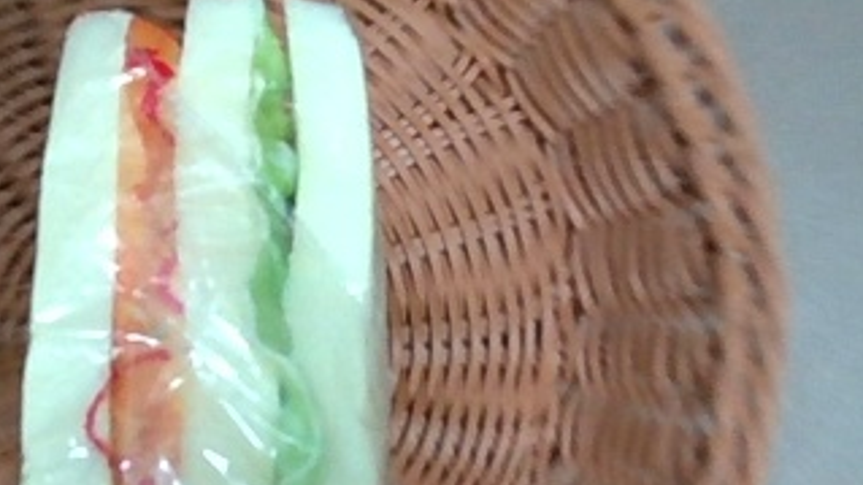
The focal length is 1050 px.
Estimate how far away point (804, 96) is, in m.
0.263
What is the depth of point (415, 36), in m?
0.255
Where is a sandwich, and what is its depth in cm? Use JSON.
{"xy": [193, 459], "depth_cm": 11.8}
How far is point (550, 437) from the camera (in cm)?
27.0
